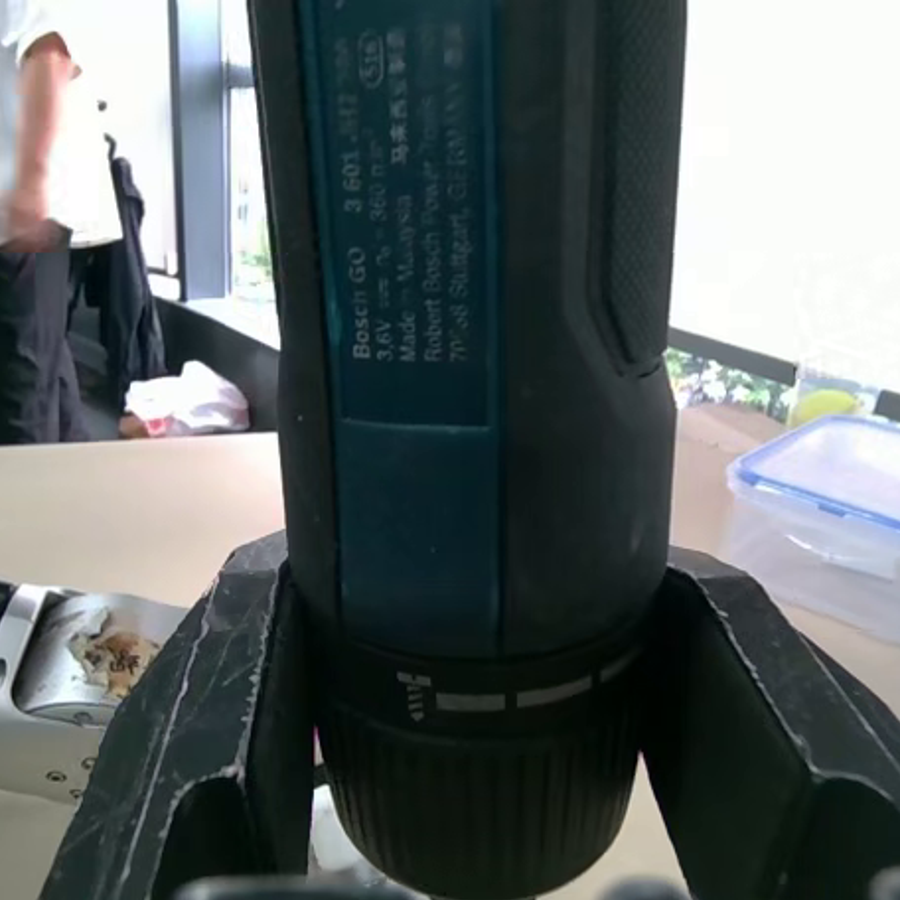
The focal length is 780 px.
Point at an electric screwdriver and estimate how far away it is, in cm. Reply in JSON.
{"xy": [474, 152], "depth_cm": 5.7}
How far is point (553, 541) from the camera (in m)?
0.066
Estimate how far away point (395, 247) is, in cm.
6.0
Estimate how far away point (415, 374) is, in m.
0.063
